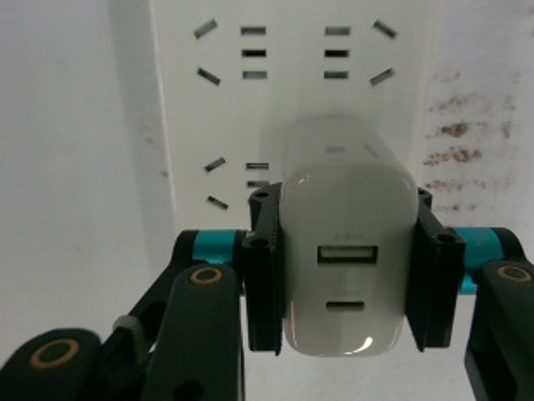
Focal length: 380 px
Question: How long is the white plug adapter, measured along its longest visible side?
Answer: 0.068 meters

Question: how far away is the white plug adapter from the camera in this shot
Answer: 0.079 meters

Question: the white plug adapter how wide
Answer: 0.029 meters

